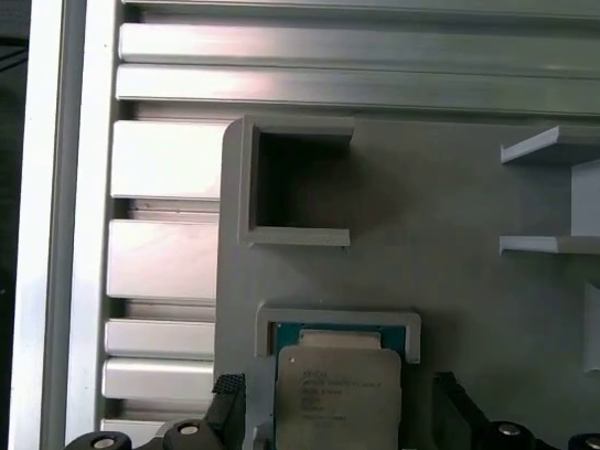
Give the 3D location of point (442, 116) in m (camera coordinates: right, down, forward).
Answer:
(0.058, -0.044, 0.174)

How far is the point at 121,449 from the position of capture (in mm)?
100

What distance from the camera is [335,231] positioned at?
0.425ft

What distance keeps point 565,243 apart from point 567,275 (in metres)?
0.048

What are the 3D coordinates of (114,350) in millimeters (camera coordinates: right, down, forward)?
(-74, 50, 178)

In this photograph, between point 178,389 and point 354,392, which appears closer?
point 354,392

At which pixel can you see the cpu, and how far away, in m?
(336, 396), 0.151 m

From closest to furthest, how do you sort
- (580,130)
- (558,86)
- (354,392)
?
(580,130), (354,392), (558,86)

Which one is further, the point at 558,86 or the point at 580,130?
the point at 558,86

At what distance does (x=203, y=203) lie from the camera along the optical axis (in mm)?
178

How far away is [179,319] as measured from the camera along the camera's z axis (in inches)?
7.02

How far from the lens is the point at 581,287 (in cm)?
16.4

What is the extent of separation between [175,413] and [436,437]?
0.101 metres

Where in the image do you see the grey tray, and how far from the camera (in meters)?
[458,256], 0.166 meters

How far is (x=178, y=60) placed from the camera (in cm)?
17.8

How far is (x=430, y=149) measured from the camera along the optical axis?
0.548ft

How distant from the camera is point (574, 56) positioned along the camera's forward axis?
0.564 ft

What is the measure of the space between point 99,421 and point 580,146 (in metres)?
0.202

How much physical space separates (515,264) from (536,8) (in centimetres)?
10.4
